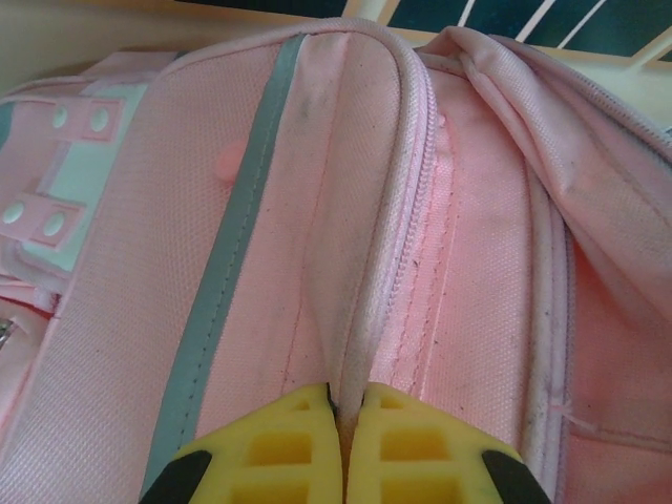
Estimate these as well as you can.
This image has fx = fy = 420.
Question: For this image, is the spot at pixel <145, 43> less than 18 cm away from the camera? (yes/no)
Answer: No

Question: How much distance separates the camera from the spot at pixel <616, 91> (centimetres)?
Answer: 51.5 cm

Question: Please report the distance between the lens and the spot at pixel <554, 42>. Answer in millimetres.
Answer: 412 mm

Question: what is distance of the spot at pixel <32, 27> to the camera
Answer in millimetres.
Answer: 291 mm

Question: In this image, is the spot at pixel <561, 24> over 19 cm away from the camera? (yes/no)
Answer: Yes

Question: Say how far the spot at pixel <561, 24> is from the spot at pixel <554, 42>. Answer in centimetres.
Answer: 2.4 cm

